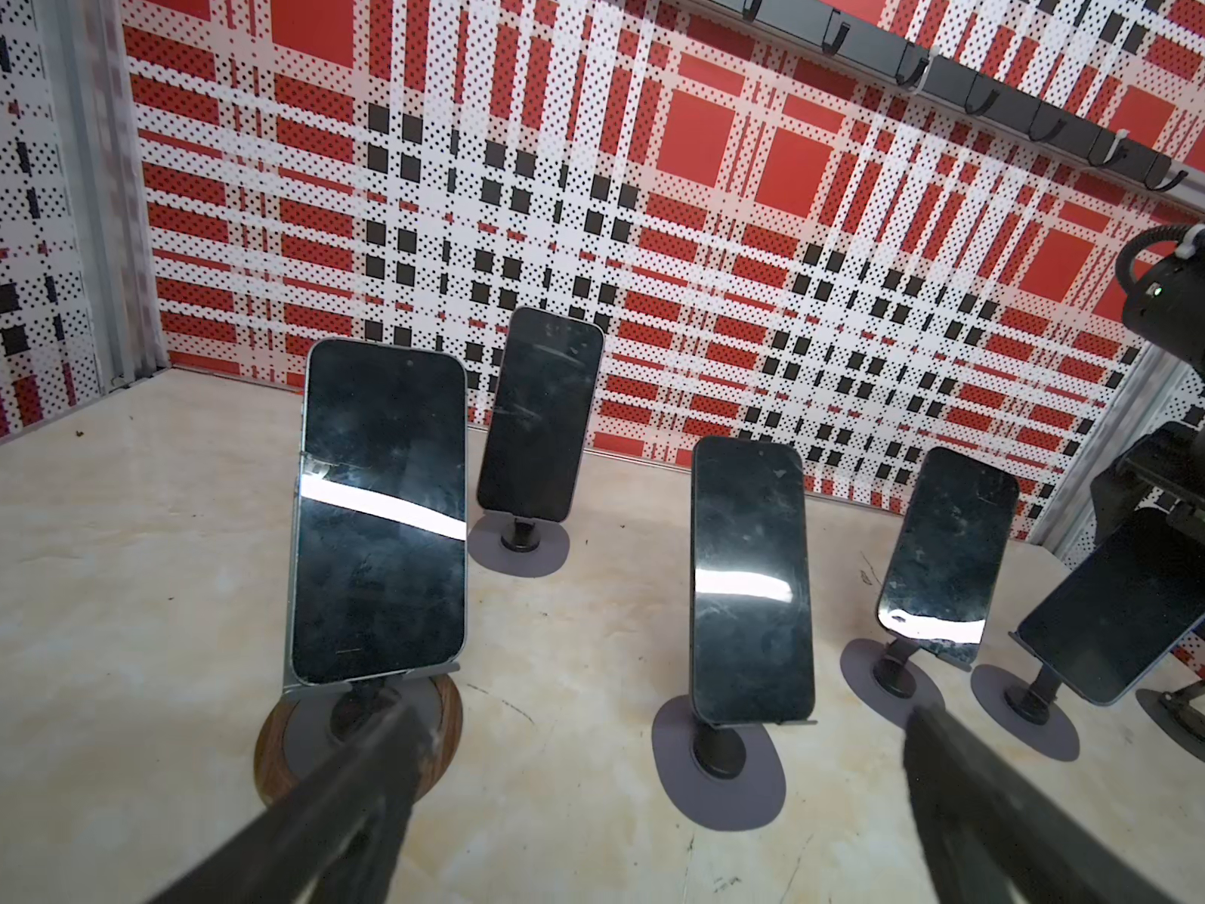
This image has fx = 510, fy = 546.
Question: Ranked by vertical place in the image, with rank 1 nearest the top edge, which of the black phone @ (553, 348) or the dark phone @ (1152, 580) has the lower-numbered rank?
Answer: the black phone

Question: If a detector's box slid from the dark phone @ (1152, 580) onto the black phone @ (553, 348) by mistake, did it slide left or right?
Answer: left

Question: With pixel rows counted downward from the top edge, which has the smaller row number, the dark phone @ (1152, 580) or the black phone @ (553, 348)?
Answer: the black phone

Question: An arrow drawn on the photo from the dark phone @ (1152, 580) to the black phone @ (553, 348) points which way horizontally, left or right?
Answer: left

